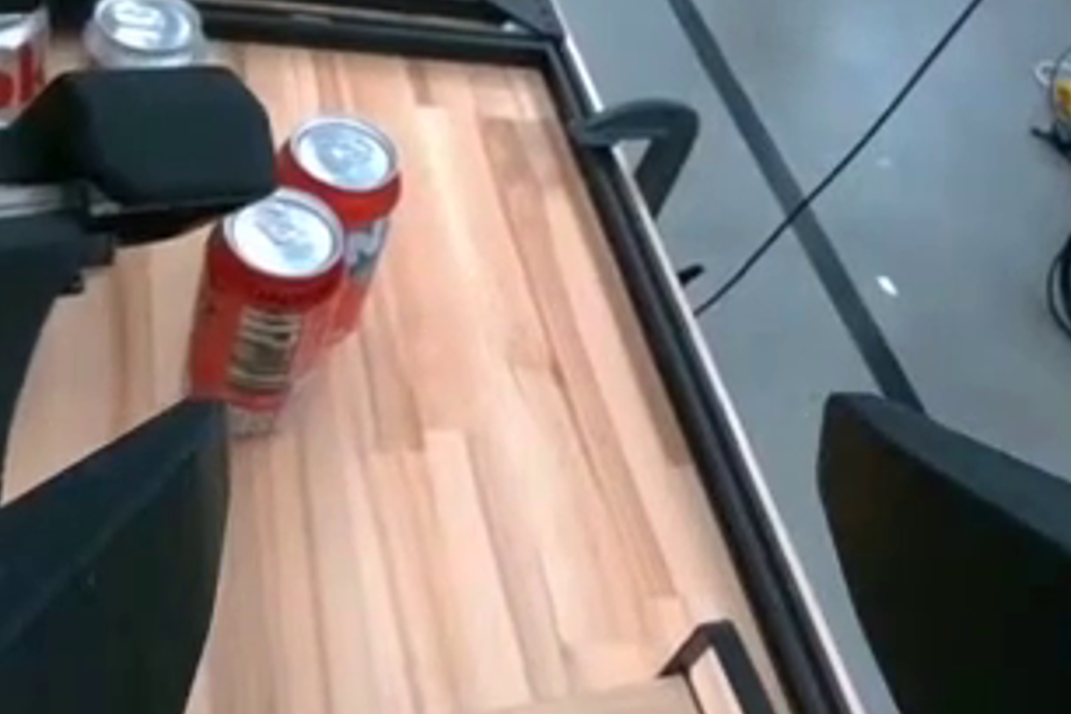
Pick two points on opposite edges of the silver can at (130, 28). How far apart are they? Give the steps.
Actual span ≈ 5.7 cm
Edges: (89, 28), (201, 28)
Span in pixels = 201 - 89 = 112 px
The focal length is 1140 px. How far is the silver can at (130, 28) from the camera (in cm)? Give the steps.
Distance = focal length · actual span / span in pixels = 1140 · 5.7 / 112 = 58.0 cm
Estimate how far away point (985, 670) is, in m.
0.08
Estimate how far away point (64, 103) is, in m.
0.21
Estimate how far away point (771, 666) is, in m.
0.56
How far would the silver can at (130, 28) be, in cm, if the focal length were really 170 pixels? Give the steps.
Distance = focal length · actual span / span in pixels = 170 · 5.7 / 112 = 8.7 cm
